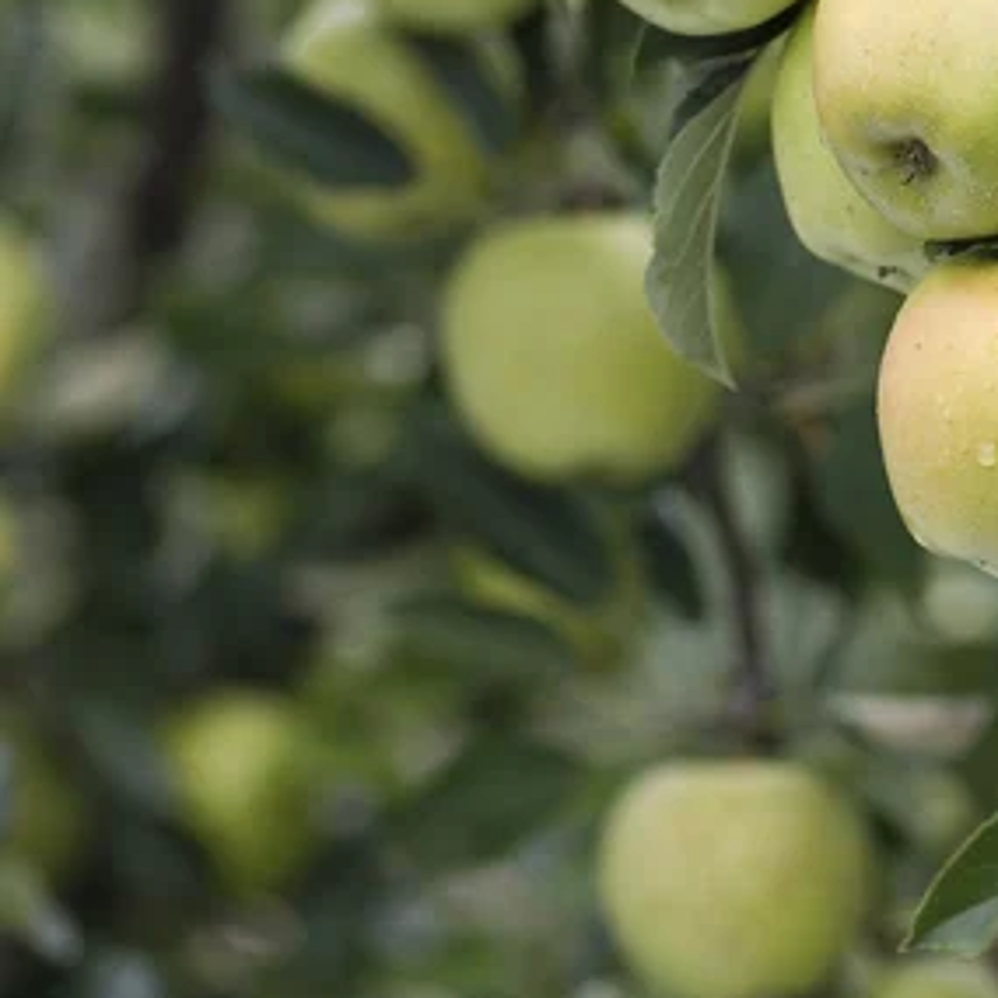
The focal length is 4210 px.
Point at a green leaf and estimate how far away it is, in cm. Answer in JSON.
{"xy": [695, 236], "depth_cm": 88.2}
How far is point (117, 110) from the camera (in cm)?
161.5
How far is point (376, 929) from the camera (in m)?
1.452
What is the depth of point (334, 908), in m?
1.448
